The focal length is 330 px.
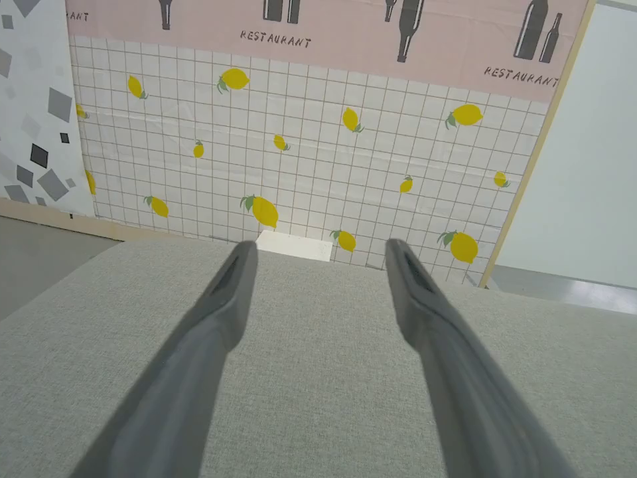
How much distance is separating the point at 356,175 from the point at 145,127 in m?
0.632

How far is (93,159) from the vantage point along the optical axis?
0.987m

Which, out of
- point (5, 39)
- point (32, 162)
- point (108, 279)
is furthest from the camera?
point (32, 162)

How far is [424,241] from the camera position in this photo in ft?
3.213

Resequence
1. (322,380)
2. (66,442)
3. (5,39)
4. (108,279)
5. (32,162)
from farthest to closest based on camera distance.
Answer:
(32,162) → (5,39) → (108,279) → (322,380) → (66,442)

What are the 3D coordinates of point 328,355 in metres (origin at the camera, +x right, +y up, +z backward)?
(0.009, -0.107, -0.303)

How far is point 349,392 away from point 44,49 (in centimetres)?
118.1

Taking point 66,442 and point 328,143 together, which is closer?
point 66,442

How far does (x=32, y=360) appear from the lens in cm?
26.2

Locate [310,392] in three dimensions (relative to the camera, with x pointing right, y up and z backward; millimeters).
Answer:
(-7, -124, -265)

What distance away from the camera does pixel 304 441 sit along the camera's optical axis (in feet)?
0.753

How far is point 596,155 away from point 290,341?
1.176 metres

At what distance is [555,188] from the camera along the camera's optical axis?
3.450 ft

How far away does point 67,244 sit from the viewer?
3.540ft

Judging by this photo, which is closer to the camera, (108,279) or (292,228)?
(108,279)

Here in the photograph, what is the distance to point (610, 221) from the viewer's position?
107.9cm

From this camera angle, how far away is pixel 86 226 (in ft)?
3.669

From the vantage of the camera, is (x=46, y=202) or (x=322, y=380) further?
(x=46, y=202)

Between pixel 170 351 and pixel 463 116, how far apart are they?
913 mm

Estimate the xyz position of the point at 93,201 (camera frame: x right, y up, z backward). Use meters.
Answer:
(-0.768, 0.128, -1.064)

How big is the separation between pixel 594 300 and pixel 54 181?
6.509 ft

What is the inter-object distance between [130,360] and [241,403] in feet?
0.351

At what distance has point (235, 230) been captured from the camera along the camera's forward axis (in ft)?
3.417
